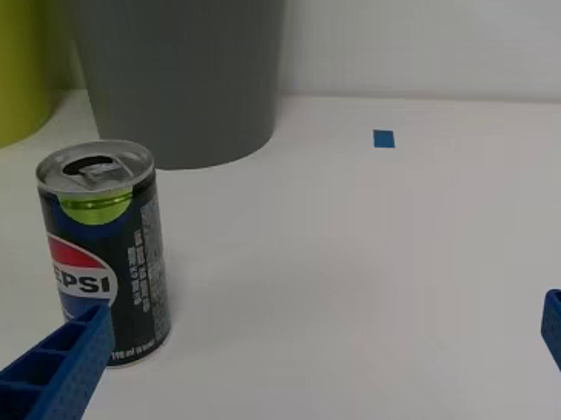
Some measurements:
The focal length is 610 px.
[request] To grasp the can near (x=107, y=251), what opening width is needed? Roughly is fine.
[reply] ~5 centimeters.
